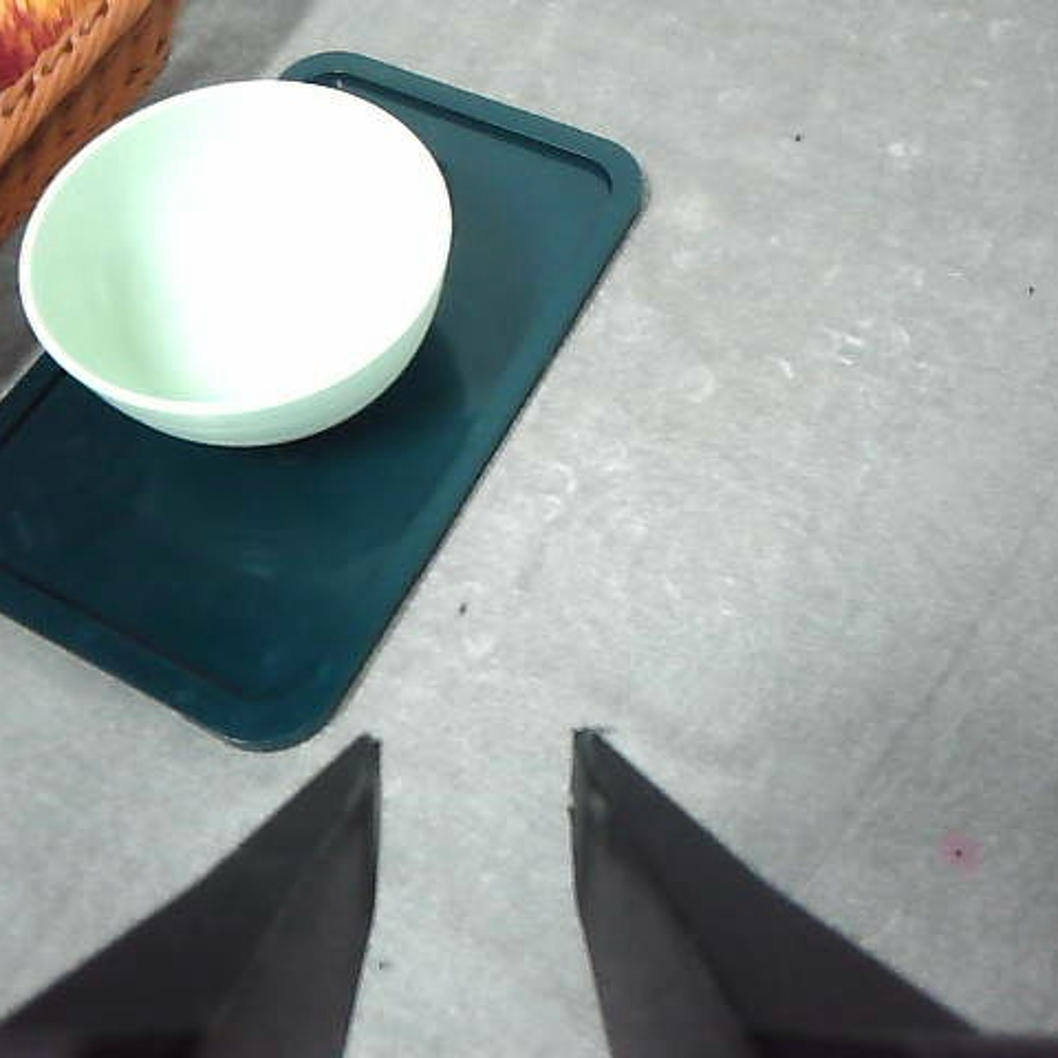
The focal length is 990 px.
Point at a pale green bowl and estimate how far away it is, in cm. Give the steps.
Pixel: (234, 252)
Edges: (65, 167), (420, 345)
Size in the image = sqrt((420 - 65)**2 + (345 - 167)**2) = 397 px
True size ~ 12.9 cm
Distance from the camera = focal length * true size / size in the image = 990 * 12.9 / 397 = 32.2 cm
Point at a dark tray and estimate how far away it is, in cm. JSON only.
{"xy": [278, 585], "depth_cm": 32.2}
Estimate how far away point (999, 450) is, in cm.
33.5
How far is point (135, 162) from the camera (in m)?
0.334
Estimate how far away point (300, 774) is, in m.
0.298
